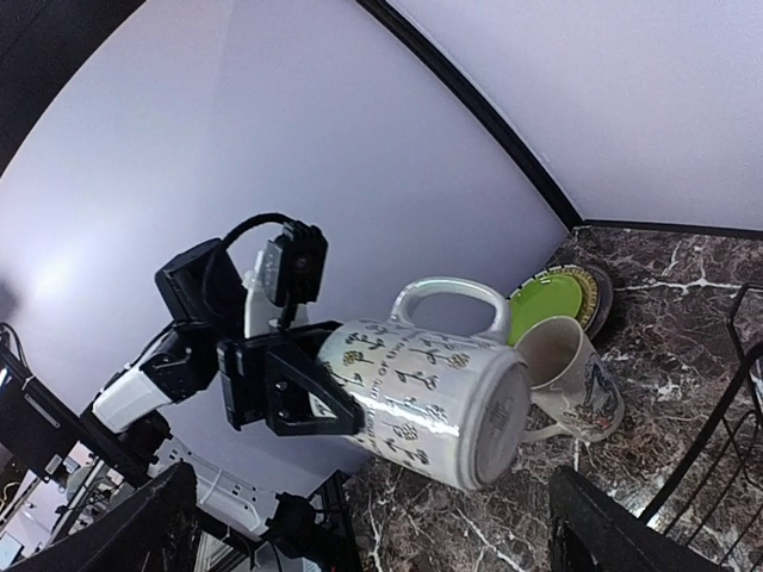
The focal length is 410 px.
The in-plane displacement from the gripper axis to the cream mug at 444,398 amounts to 1.4 in right and 1.9 in down.
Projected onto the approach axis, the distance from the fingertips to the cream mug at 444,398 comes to 3.6 in.
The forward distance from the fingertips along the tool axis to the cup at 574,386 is 8.5 in.
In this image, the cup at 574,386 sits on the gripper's right.
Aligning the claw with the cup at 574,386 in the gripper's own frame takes 7.7 in right and 6.0 in down.
